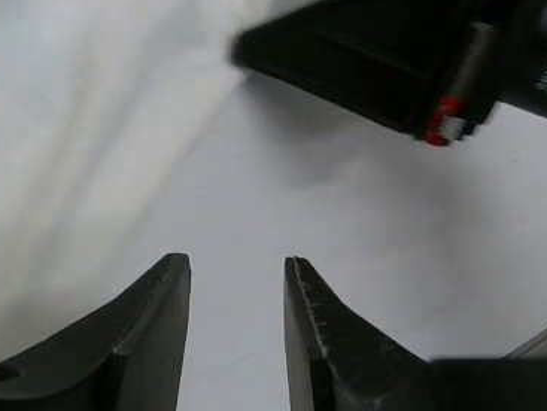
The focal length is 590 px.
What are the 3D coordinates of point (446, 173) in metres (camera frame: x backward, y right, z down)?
(-0.378, 0.111, -0.021)

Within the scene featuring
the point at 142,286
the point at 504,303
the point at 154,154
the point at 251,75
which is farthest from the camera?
the point at 504,303

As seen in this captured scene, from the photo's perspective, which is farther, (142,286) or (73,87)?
(73,87)

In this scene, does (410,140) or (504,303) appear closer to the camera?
(410,140)

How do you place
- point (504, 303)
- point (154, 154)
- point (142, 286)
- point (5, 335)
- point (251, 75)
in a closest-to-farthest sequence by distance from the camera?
point (142, 286) < point (5, 335) < point (154, 154) < point (251, 75) < point (504, 303)

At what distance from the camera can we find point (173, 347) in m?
0.12

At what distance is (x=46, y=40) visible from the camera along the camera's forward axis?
202mm

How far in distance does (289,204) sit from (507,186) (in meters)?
0.22

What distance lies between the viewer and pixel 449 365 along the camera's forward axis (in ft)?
0.11

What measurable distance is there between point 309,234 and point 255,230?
0.04m

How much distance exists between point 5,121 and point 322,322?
5.81 inches

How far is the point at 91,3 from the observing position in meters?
0.21

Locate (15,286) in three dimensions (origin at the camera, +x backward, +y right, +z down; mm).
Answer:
(-205, -92, 29)

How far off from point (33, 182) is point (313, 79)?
12.3cm

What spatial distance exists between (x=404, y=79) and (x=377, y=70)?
0.47 inches

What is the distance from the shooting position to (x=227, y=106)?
10.12 inches

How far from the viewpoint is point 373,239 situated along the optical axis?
336 mm

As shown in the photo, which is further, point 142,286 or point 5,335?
point 5,335

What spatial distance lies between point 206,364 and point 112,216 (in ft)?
0.28

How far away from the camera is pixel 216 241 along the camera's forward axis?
0.26 meters

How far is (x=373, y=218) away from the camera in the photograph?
1.096 ft

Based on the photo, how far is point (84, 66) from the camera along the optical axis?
211mm

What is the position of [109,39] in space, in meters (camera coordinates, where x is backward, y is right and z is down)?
(-0.217, -0.061, -0.062)
